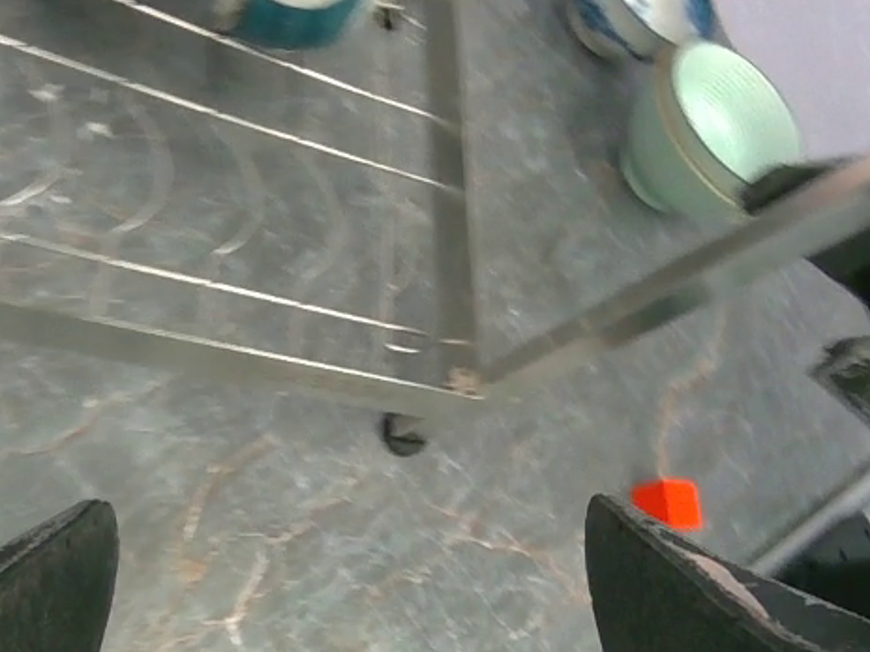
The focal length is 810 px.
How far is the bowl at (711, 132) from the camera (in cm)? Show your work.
Physical size ≈ 11.2 cm
Edge pixels: (641, 198), (762, 73)
Size in pixels = √((762 − 641)² + (198 − 73)²) = 174 px
Distance from the camera = focal length × physical size ÷ size in pixels = 810 × 11.2 ÷ 174 = 52.1 cm
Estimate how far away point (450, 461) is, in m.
0.403
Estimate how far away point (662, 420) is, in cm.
49.6
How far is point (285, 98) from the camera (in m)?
0.419
